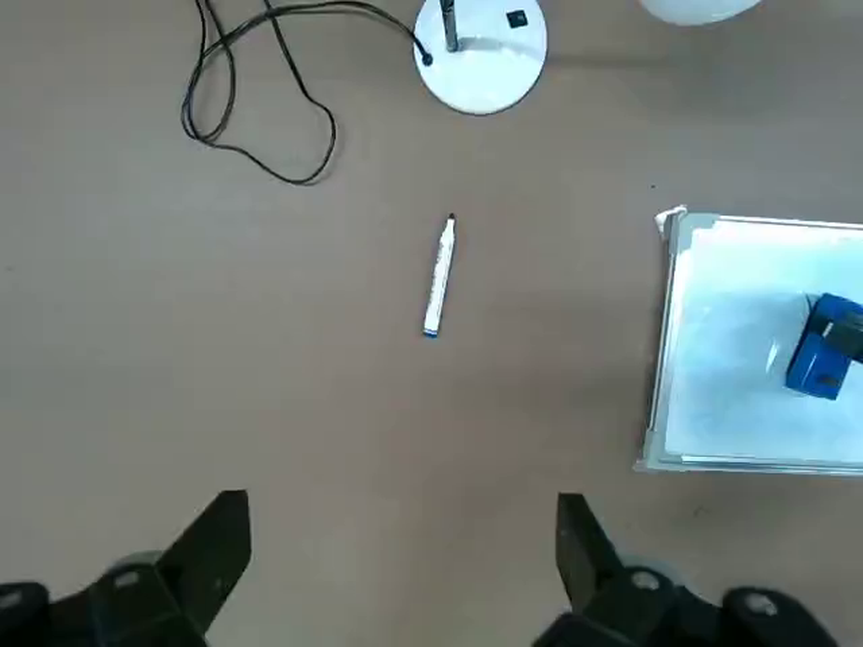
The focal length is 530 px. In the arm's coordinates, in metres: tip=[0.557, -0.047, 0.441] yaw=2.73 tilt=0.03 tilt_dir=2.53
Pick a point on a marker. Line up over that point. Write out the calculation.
Marker: at (448, 239)
Where the gripper would land: (419, 324)
Offset right in the picture ≈ 0.032 m
Offset up in the picture ≈ 0.094 m
Picture right, in the arm's axes = (cos(yaw), sin(yaw)) = (cos(2.73), sin(2.73)) = (-0.916, 0.400)
Picture up, in the arm's axes = (-sin(yaw), cos(yaw)) = (-0.400, -0.916)
Move = offset right × picture right + offset up × picture up = 0.032 × (-0.916, 0.400) + 0.094 × (-0.400, -0.916) = (-0.067, -0.073) m
Target = tip + move = (0.557, -0.047) + (-0.067, -0.073) = (0.490, -0.120) m
Length of the move = √((-0.067)² + (-0.073)²) = 0.099 m
Lined up before the move (within 0.02 m)? 0.099 ≥ 0.02, so no
